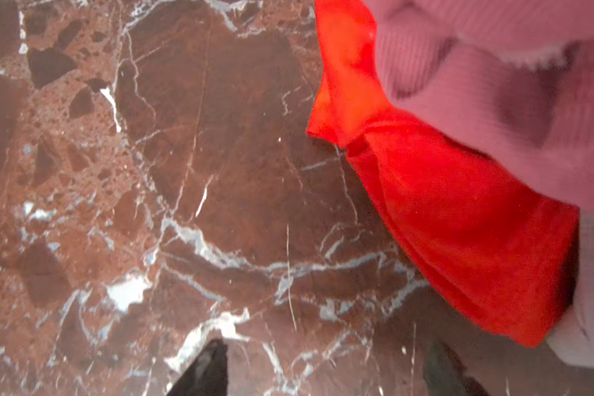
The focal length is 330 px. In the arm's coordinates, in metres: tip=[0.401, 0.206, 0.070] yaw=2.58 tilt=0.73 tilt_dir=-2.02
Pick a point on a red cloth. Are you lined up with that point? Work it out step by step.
Red cloth: pixel (487, 237)
Spot straight below the gripper: (330, 318)
Gap right in the image: about 0.056 m
Gap up in the image: about 0.032 m
Image right, in the arm's axes = (cos(yaw), sin(yaw)) = (cos(2.58), sin(2.58)) = (-0.846, 0.533)
Image up, in the arm's axes = (-sin(yaw), cos(yaw)) = (-0.533, -0.846)
Move = gap right * image right + gap up * image up = 0.056 * (-0.846, 0.533) + 0.032 * (-0.533, -0.846) = (-0.064, 0.003) m
Target = tip + move = (0.401, 0.206) + (-0.064, 0.003) = (0.337, 0.209) m
Length of the move = sqrt((-0.064)^2 + 0.003^2) = 0.064 m
Lined up (within 0.02 m)? 0.064 >= 0.02, so no
